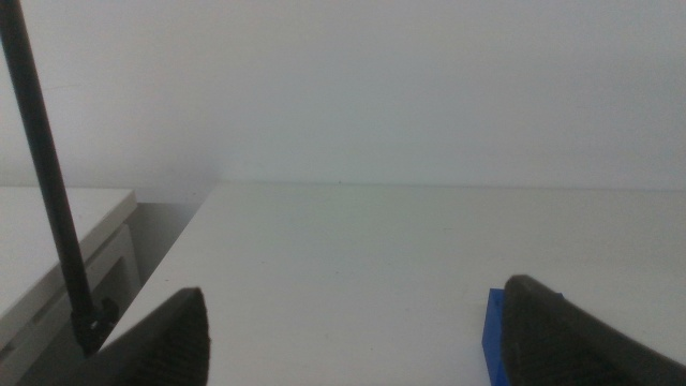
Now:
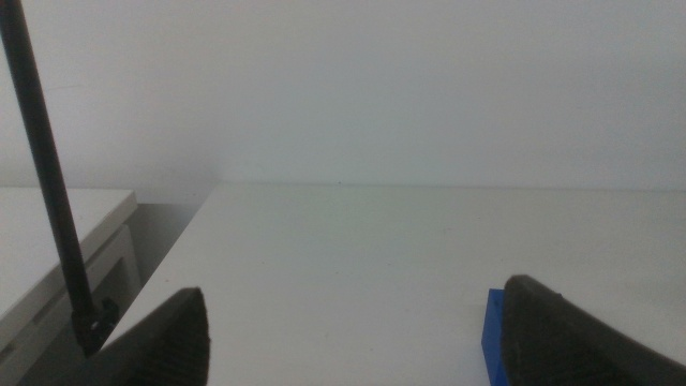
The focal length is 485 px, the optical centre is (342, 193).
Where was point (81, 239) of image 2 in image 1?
[81, 238]
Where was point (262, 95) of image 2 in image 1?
[261, 95]
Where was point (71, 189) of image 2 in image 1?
[70, 188]
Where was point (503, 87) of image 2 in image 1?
[503, 86]
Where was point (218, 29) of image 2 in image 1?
[217, 28]
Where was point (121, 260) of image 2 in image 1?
[121, 259]
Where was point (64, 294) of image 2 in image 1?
[64, 293]
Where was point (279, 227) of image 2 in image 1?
[279, 227]
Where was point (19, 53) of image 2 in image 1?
[18, 51]
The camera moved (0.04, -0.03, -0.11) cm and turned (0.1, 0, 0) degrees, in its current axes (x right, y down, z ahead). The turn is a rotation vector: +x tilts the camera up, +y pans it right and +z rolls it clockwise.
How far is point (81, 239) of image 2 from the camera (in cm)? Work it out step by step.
In image 1: (81, 238)
Lens distortion: small
With the camera's turn undone = (81, 238) rotated by (-0.1, 0, 0) degrees = (81, 239)
Parallax in x = 81 - 81 = 0 px, too small to triangulate
Depth by eye ≈ 53.1 cm
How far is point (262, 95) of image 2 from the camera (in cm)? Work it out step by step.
In image 1: (261, 95)
Lens distortion: small
With the camera's turn undone = (261, 95) rotated by (-0.1, 0, 0) degrees = (261, 96)
Parallax in x = 261 - 262 = -1 px, too small to triangulate
Depth by eye ≈ 60.7 cm
